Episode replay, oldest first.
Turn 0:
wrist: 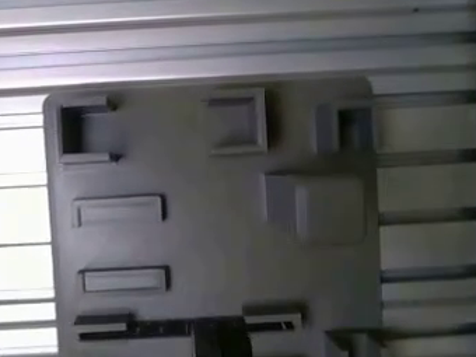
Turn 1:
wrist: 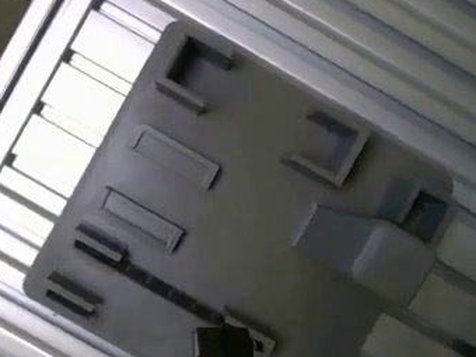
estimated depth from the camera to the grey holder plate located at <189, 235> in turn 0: 36.2cm
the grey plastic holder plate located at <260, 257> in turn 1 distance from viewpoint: 36.6cm
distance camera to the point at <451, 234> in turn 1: 38.8cm
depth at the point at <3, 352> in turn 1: 35.4cm
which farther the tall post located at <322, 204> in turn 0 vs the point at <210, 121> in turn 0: The point at <210, 121> in turn 0
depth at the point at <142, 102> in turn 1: 35.4cm
